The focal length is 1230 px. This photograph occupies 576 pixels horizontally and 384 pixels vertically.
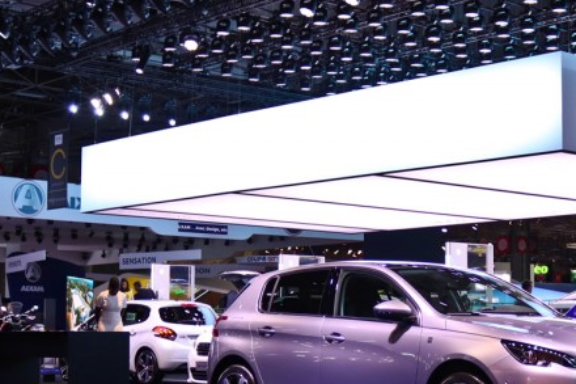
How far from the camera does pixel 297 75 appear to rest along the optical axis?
31782 millimetres

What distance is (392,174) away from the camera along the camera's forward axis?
15.8 metres

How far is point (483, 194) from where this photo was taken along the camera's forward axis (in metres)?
17.8

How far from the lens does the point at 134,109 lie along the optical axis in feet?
121

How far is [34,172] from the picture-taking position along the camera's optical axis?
3878 centimetres

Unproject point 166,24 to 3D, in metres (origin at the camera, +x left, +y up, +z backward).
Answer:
(2.67, 3.71, -27.80)

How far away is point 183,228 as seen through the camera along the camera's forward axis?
1332 inches

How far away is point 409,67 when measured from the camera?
100 ft

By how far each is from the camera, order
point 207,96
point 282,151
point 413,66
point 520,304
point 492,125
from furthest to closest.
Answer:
point 207,96 > point 413,66 > point 282,151 > point 492,125 > point 520,304

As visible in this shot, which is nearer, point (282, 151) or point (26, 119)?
point (282, 151)

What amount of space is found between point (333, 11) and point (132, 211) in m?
10.4

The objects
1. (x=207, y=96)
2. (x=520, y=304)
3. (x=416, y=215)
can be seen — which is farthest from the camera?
(x=207, y=96)

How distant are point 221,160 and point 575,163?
5664 millimetres

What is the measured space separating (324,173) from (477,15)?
12.4m

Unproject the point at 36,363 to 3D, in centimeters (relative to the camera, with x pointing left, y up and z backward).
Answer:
(325, -222, -1613)

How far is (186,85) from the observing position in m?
34.4

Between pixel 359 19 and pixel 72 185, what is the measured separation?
10541 millimetres

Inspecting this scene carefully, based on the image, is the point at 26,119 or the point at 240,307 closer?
the point at 240,307

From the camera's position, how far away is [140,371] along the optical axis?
801 inches

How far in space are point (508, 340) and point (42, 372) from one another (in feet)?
51.8

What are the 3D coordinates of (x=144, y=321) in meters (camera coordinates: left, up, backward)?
(2.34, -2.12, -20.28)

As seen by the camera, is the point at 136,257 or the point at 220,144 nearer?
the point at 220,144

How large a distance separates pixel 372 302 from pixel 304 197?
26.3 feet
